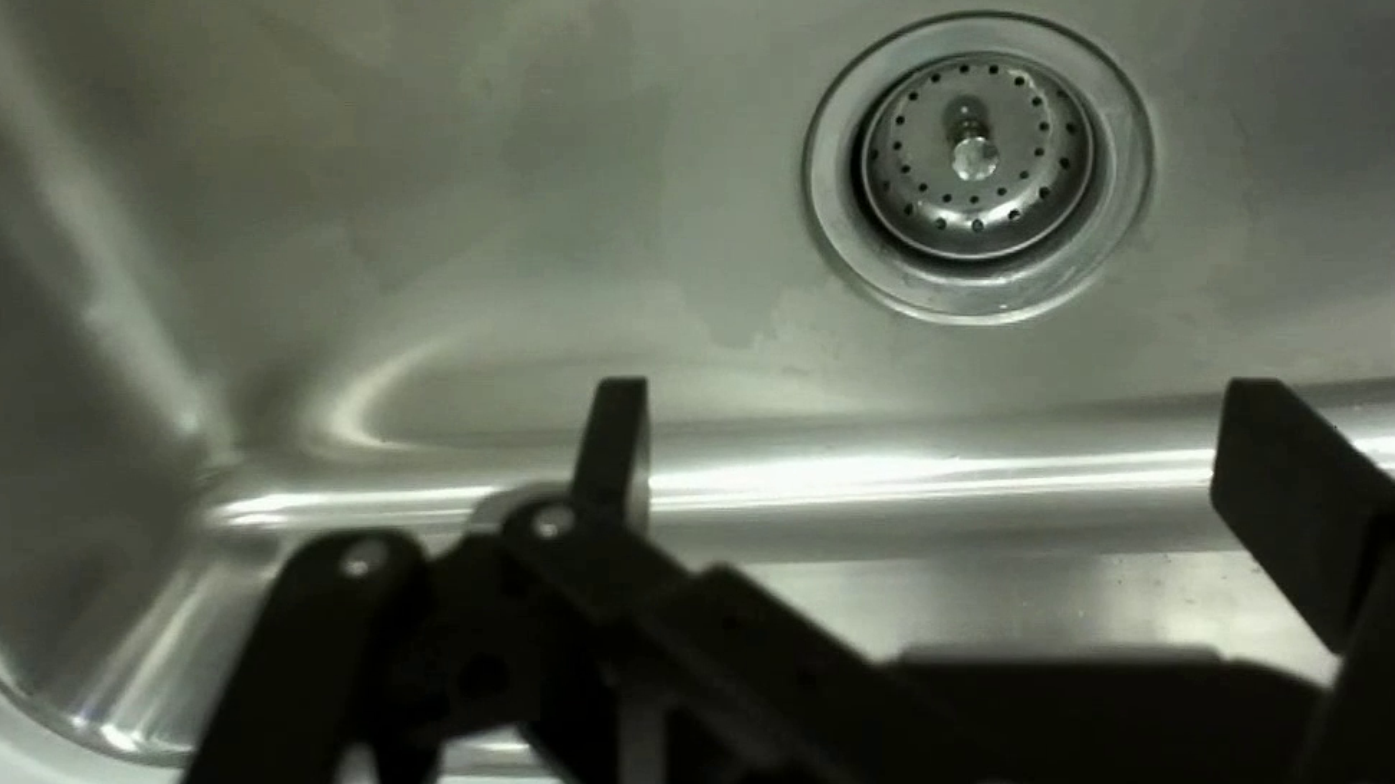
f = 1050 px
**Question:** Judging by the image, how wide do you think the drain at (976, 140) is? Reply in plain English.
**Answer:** I'd estimate 11.4 centimeters.

